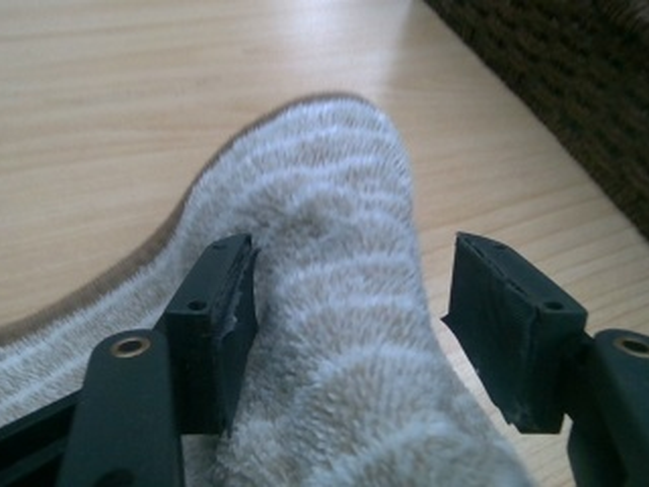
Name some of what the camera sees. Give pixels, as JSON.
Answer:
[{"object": "sock", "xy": [335, 305]}]

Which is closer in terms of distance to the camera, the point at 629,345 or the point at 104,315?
the point at 629,345

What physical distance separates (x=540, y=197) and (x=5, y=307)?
0.23 metres

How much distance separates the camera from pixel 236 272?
8.6 cm

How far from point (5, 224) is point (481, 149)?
222 mm

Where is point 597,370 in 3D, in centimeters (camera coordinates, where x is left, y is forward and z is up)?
(-4.0, 6.5, -1.9)

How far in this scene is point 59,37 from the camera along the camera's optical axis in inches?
10.07

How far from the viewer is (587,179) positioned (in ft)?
0.74

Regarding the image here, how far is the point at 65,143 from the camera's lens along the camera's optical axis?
0.662ft

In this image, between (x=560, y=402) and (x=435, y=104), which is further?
(x=435, y=104)

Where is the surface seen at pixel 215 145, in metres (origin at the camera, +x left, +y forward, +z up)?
(0.053, 0.212, 0.048)

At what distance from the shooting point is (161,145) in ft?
0.68

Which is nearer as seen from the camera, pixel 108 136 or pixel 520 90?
pixel 108 136

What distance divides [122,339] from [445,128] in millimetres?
211

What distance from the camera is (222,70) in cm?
25.2

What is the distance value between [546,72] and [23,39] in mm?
299

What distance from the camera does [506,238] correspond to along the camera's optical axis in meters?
0.20

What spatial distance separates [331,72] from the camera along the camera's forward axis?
263mm
